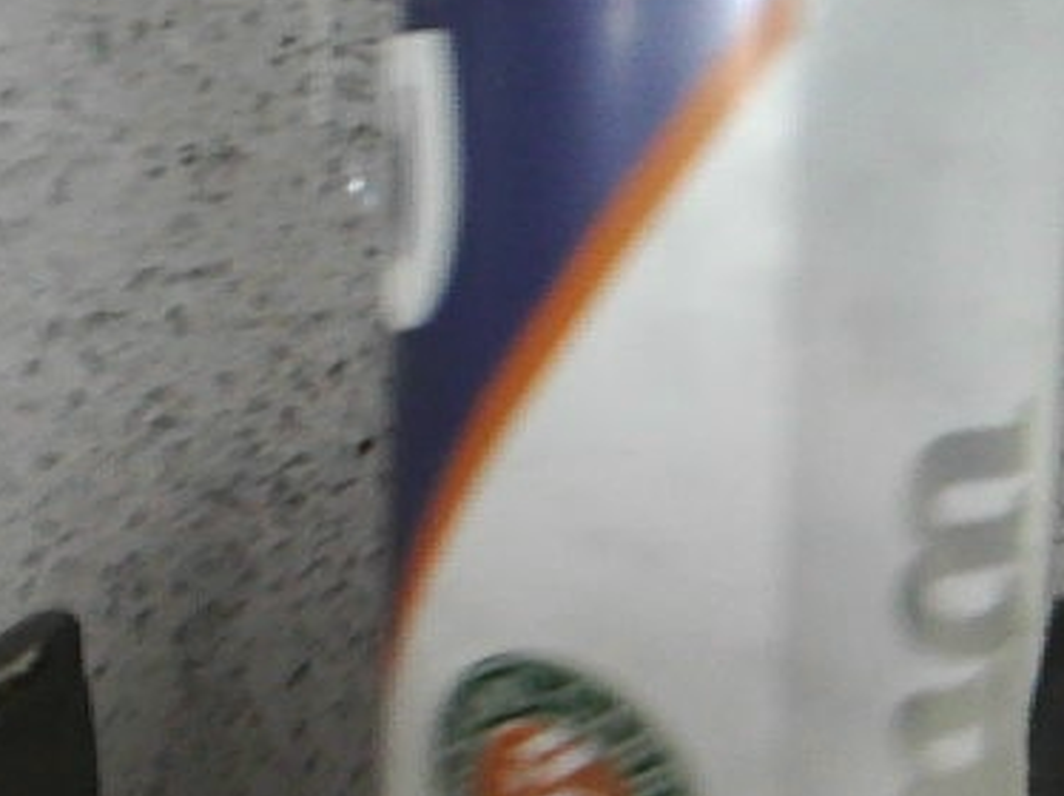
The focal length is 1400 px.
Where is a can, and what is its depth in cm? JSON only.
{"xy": [735, 52], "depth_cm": 9.0}
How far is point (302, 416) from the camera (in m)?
0.183
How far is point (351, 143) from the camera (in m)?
0.181
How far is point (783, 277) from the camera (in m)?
0.092
